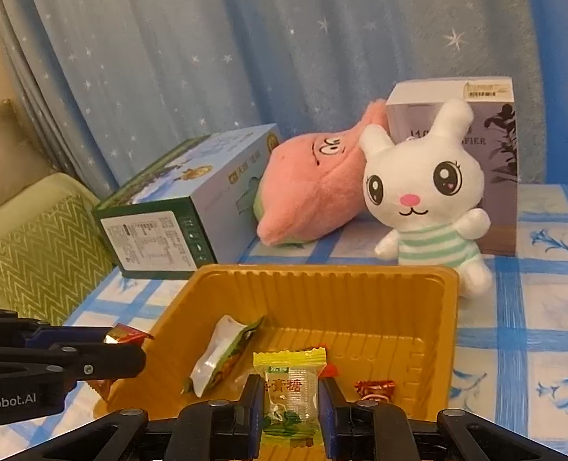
Find the depth of pixel (313, 210). Report lengths in centimetres. Return JSON.
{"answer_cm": 47.2}
Need to know the nearer one: pixel (564, 200) or pixel (237, 410). Return JSON.
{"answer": "pixel (237, 410)"}
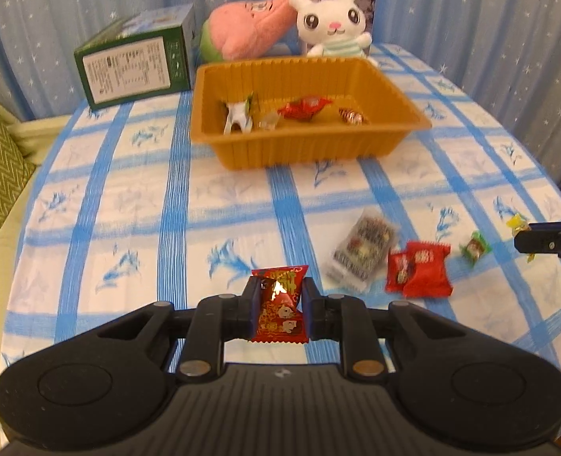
Find the depth of pixel (52, 130). Report lengths in centimetres. Return JSON.
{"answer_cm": 76.2}
Need to know the nearer one: pixel (62, 105) or pixel (357, 313). Return JSON.
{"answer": "pixel (357, 313)"}
